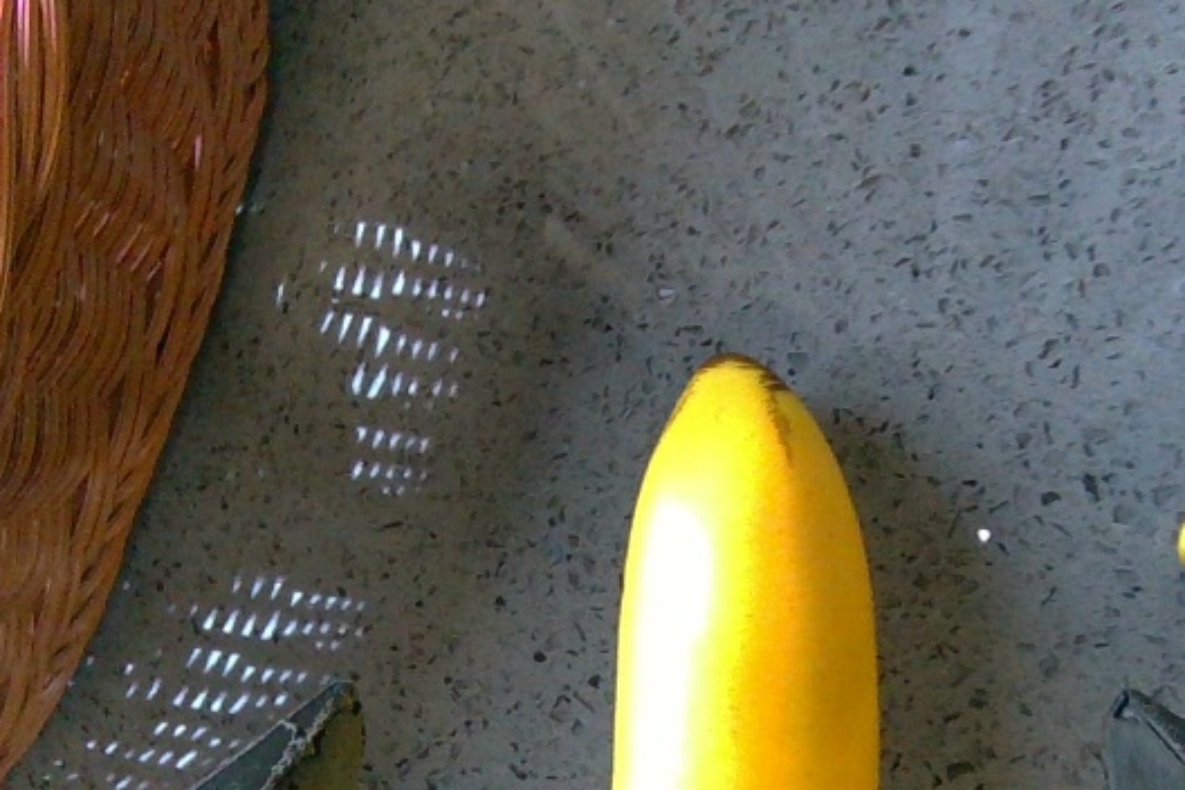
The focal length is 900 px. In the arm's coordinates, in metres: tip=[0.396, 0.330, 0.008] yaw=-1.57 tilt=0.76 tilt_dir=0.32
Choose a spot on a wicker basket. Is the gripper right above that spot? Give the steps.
Wicker basket: at (104, 86)
Going straight down, the gripper lands at: (759, 710)
Offset right in the picture ≈ -0.099 m
Offset up in the picture ≈ 0.094 m
Picture right, in the arm's axes = (cos(yaw), sin(yaw)) = (cos(-1.57), sin(-1.57)) = (0.001, -1.000)
Picture up, in the arm's axes = (-sin(yaw), cos(yaw)) = (1.000, 0.001)
Move = offset right × picture right + offset up × picture up = -0.099 × (0.001, -1.000) + 0.094 × (1.000, 0.001) = (0.094, 0.099) m
Goal = tip + move = (0.396, 0.330) + (0.094, 0.099) = (0.490, 0.429) m
Length of the move = √(0.094² + 0.099²) = 0.137 m
Lined up (within 0.02 m)? 0.137 ≥ 0.02, so no
